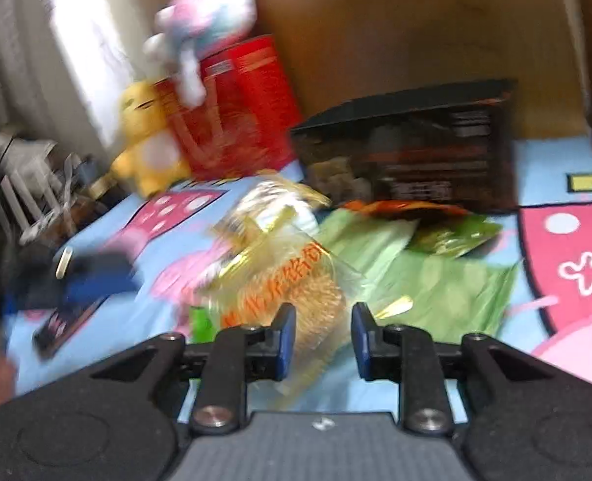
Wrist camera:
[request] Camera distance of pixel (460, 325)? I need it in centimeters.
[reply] ~17.3 centimetres
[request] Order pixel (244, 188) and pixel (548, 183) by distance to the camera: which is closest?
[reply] pixel (548, 183)
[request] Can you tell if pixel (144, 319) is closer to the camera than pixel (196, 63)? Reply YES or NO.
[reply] YES
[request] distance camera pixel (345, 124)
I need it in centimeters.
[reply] ~28.4 centimetres
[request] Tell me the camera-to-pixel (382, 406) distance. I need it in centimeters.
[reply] ~15.9 centimetres
